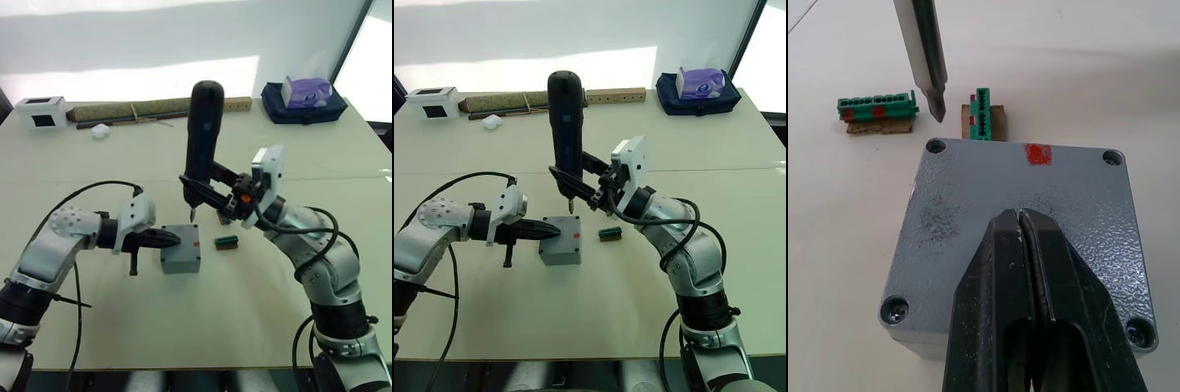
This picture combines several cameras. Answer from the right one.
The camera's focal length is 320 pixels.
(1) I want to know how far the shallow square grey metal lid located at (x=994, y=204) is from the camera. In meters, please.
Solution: 0.106 meters
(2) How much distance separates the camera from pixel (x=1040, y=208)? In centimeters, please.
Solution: 10.5 centimeters
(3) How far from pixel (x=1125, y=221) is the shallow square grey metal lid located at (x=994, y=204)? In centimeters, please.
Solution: 4.3 centimeters
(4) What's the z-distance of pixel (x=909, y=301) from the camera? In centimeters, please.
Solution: 8.9 centimeters
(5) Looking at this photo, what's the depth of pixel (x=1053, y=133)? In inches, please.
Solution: 7.0 inches
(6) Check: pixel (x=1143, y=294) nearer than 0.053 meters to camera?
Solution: No
